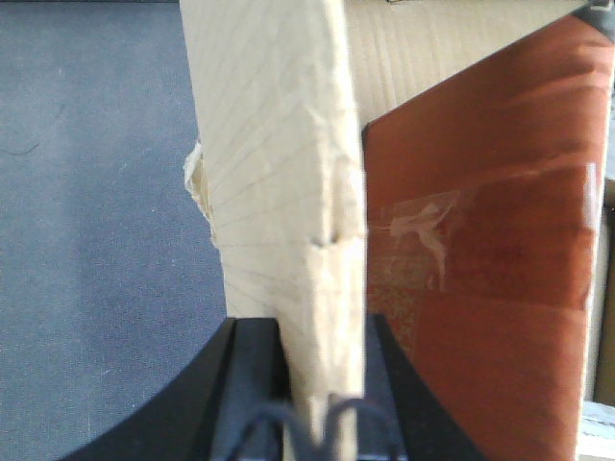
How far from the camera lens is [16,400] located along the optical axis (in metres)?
0.459

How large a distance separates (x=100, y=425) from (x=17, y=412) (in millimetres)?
79

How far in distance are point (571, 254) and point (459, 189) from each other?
5.8cm

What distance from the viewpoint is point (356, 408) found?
0.255 feet

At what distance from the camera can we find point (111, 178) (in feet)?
1.891

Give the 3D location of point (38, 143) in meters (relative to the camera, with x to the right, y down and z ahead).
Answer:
(-0.317, -0.082, 0.589)

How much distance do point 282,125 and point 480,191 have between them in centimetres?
9.6

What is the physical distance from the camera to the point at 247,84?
124 mm

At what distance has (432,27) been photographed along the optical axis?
300mm

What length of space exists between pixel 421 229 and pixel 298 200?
118 mm

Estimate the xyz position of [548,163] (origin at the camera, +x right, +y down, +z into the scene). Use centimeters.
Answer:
(7.3, -1.3, 14.0)

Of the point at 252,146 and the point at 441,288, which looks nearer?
the point at 252,146

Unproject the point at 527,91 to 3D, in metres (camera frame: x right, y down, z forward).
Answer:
(0.075, -0.038, 0.155)

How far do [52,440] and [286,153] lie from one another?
0.475 meters

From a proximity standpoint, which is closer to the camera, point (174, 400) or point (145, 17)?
point (174, 400)

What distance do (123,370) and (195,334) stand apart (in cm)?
7.7

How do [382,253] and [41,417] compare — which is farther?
[41,417]

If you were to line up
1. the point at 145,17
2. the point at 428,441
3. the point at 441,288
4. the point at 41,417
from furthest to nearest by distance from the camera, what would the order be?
the point at 145,17 > the point at 41,417 > the point at 441,288 > the point at 428,441

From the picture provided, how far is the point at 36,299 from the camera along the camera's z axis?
0.502 metres

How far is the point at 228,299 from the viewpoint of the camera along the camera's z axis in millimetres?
195

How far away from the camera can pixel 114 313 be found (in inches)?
19.96

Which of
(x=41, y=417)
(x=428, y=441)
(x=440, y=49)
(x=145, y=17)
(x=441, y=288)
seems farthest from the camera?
(x=145, y=17)

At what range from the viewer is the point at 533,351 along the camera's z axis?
0.445ft
